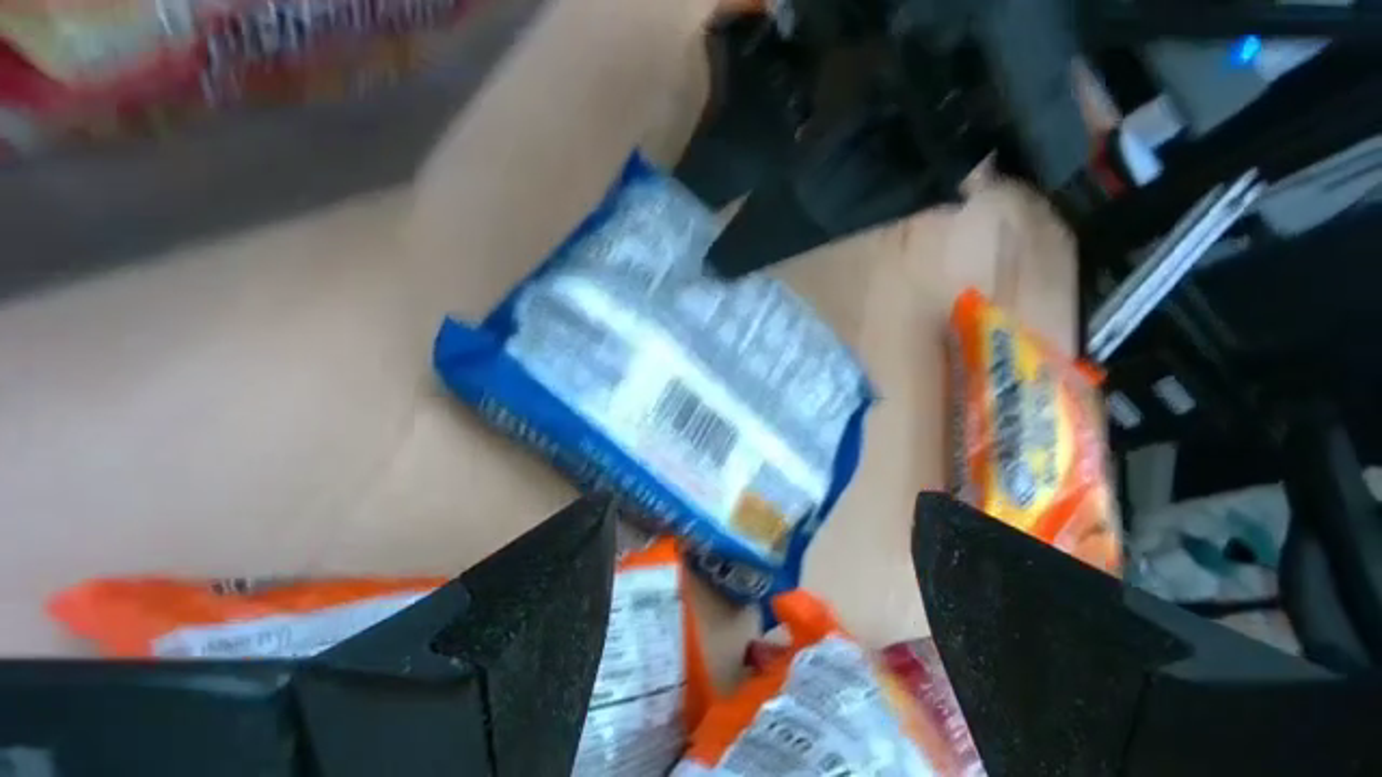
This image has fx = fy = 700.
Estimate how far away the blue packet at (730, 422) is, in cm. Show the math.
Physical span: about 12.7 cm
Edge pixels: (541, 268), (832, 506)
Span in pixels = sqrt((832 - 541)^2 + (506 - 268)^2) = 376 px
Depth = focal length * physical span / span in pixels = 700 * 12.7 / 376 = 23.6 cm
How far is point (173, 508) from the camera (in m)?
0.161
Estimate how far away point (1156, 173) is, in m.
0.524
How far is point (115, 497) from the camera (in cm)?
15.5
